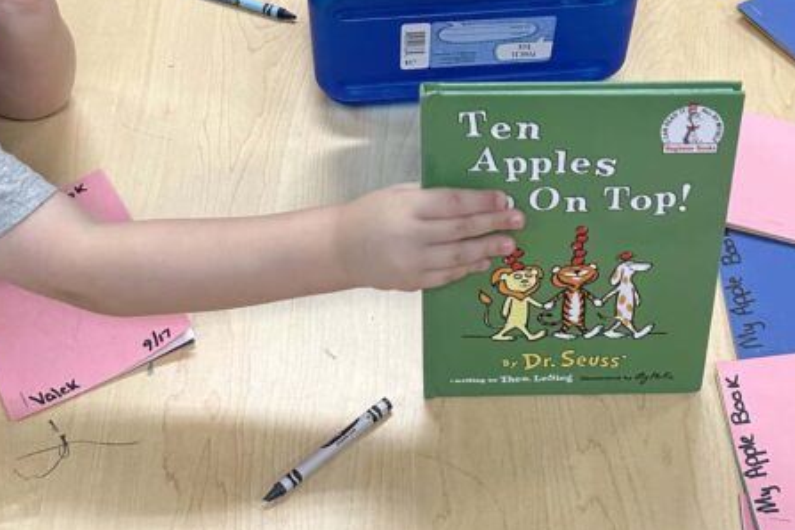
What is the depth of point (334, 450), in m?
0.899
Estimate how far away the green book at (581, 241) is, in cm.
85.0
